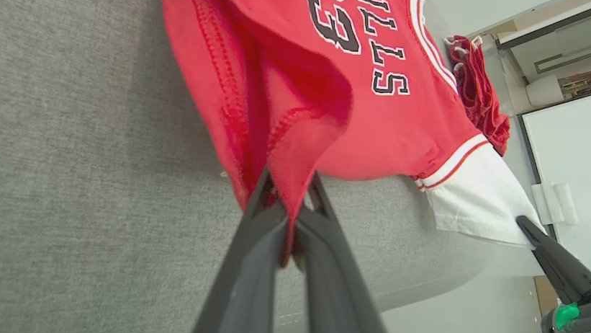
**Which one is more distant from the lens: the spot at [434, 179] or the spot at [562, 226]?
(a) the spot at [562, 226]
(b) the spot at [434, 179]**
(a) the spot at [562, 226]

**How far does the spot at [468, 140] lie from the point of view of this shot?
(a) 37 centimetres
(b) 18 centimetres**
(a) 37 centimetres

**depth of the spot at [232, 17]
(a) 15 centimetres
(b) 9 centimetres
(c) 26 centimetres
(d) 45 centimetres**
(a) 15 centimetres

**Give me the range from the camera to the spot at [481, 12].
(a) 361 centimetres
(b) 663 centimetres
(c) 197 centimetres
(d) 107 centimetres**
(d) 107 centimetres

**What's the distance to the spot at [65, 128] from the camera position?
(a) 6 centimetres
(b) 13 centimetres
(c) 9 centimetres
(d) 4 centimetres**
(b) 13 centimetres

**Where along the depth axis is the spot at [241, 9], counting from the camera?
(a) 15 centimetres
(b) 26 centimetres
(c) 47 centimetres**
(a) 15 centimetres

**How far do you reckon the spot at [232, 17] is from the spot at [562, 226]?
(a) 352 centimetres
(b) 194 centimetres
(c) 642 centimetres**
(a) 352 centimetres

